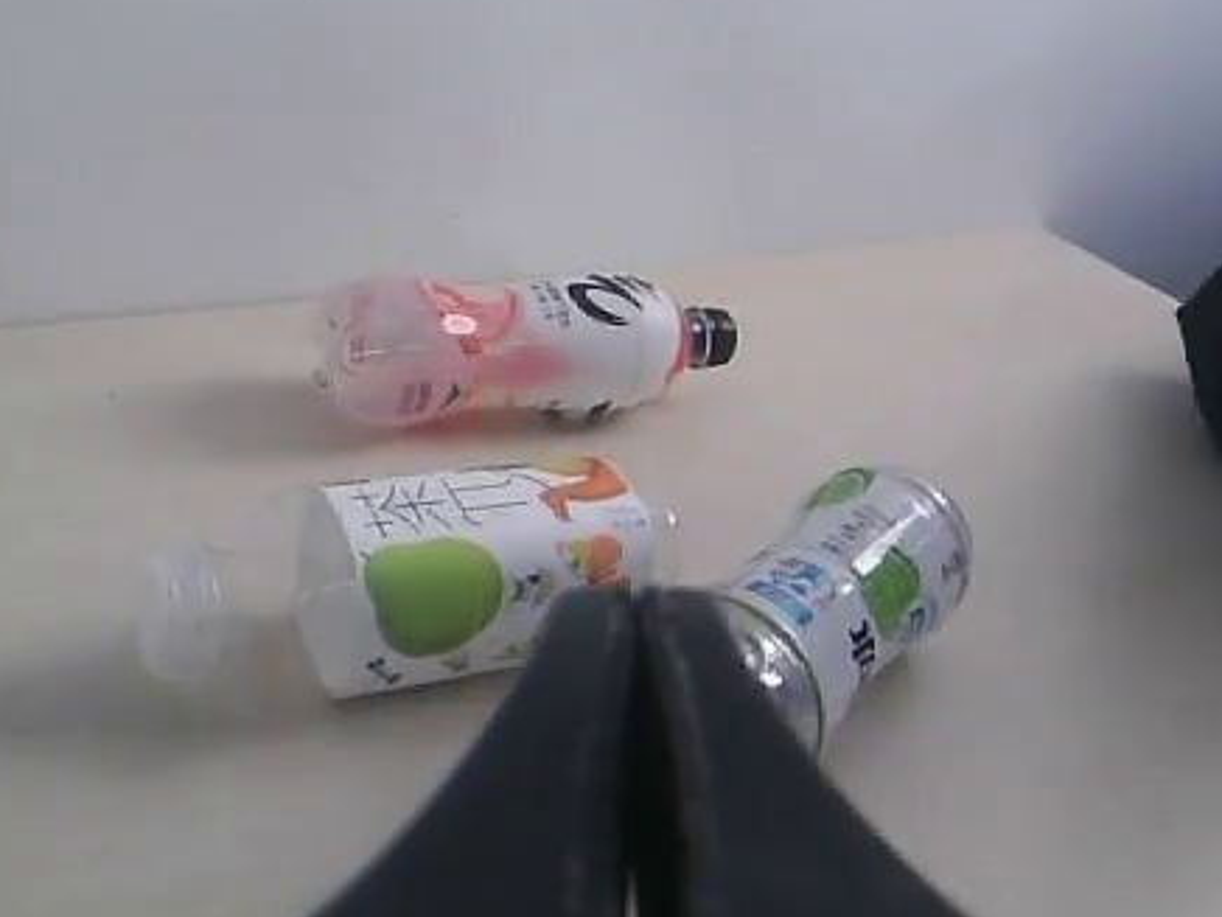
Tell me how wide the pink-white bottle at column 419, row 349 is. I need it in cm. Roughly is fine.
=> 6 centimeters
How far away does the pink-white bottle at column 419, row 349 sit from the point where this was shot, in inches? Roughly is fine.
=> 24 inches
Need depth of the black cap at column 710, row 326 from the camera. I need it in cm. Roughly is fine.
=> 68 centimeters
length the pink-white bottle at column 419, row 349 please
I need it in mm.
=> 206 millimeters
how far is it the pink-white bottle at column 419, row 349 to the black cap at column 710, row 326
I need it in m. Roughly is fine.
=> 0.16 meters
